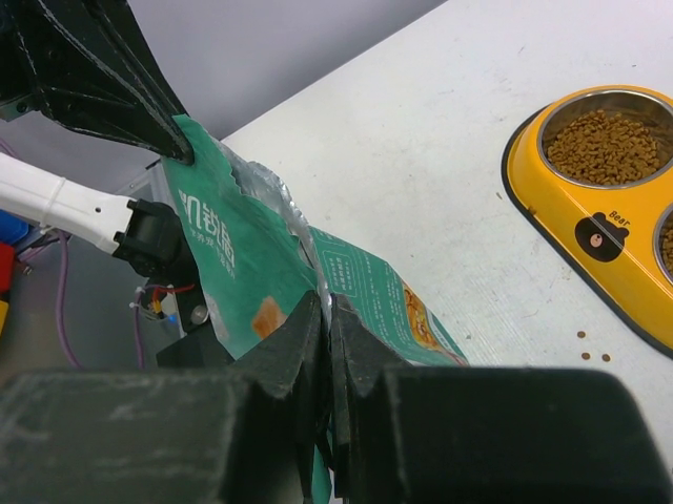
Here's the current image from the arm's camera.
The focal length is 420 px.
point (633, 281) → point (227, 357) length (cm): 47
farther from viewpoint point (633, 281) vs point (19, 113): point (633, 281)
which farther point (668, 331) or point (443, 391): point (668, 331)
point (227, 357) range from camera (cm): 55
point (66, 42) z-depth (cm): 20
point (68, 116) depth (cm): 22
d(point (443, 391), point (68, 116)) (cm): 26
